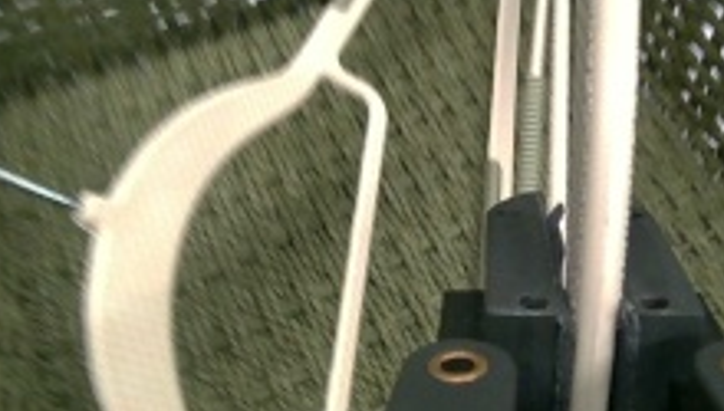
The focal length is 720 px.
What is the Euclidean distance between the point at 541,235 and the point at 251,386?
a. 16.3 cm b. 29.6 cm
a. 16.3 cm
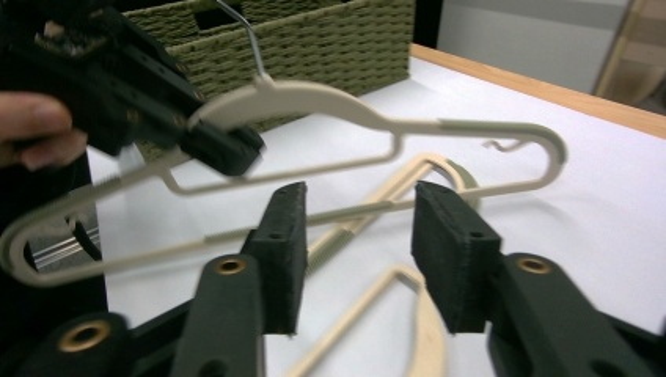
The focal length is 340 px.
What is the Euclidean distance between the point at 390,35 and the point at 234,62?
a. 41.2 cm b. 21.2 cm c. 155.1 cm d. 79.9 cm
b. 21.2 cm
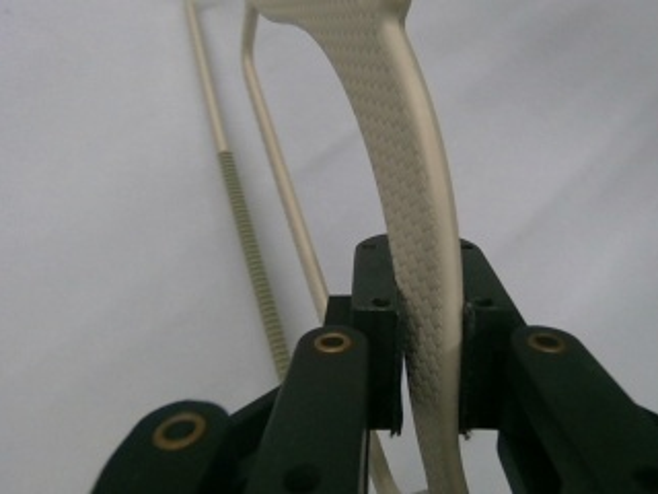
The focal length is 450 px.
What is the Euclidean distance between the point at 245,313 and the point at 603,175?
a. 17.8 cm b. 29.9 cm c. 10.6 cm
a. 17.8 cm
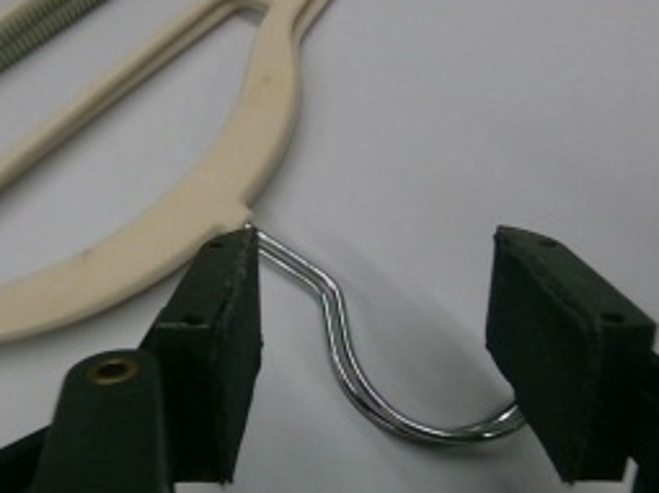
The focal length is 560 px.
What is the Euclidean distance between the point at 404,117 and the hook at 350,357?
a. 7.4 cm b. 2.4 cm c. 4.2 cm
a. 7.4 cm
